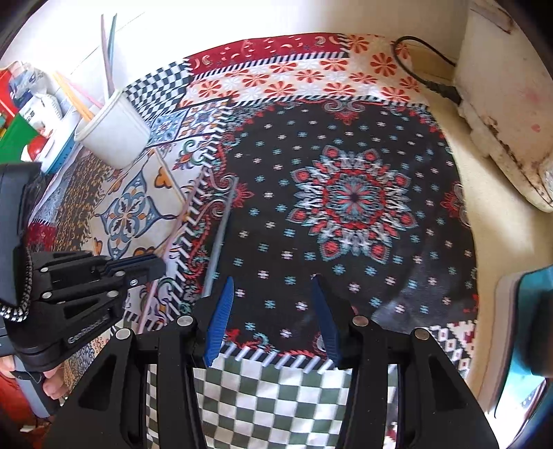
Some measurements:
Query: Along the viewing direction, how far away is the patchwork cloth located at 346,193?
Result: 16.3 cm
Query: What is the depth value of the white cup located at 112,135?
Result: 19.4 cm
Query: please estimate depth for the grey chopstick located at 221,235
Result: 17.4 cm
Query: How far is the point at 289,398 from me, looking through this camera?
Result: 11.8 cm
